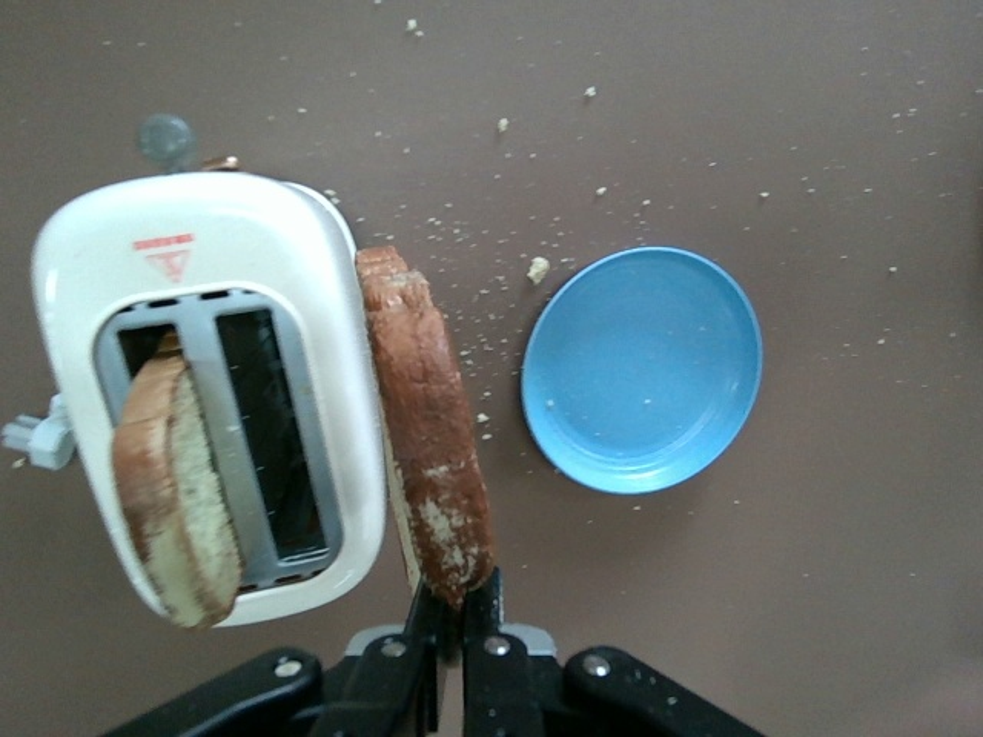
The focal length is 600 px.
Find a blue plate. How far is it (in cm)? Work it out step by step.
Pixel: (642, 361)
Edge pixels: (551, 460), (731, 280)
Size in pixels = √((731 − 551)² + (460 − 280)²) = 255 px
Real size ≈ 19.6 cm
Distance = focal length × real size / size in pixels = 600 × 19.6 / 255 = 46.1 cm
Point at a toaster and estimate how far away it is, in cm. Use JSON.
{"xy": [234, 261], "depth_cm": 25.6}
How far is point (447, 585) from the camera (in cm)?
13.6
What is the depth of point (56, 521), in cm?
42.2
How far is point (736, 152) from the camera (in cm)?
45.5
